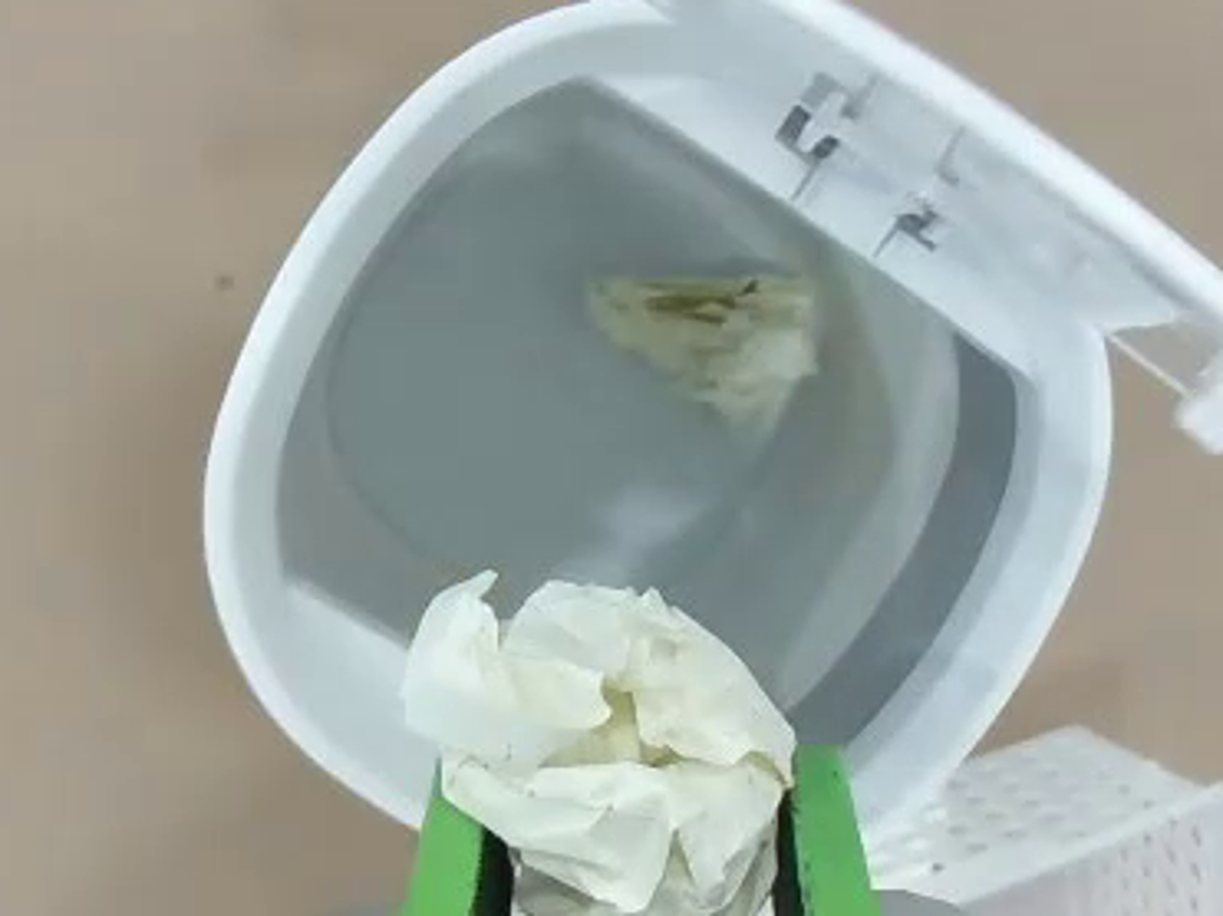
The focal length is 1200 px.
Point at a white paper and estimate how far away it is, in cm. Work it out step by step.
Position in the image: (614, 743)
Endpoints: (441, 763), (779, 799)
Size in the image = √((779 − 441)² + (799 − 763)²) = 340 px
True size ≈ 3.7 cm
Distance = focal length × true size ÷ size in the image = 1200 × 3.7 ÷ 340 = 13.1 cm
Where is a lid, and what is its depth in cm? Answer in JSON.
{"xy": [927, 176], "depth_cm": 16.5}
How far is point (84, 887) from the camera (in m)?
0.302
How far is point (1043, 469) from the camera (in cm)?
18.9
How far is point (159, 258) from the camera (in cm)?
27.7
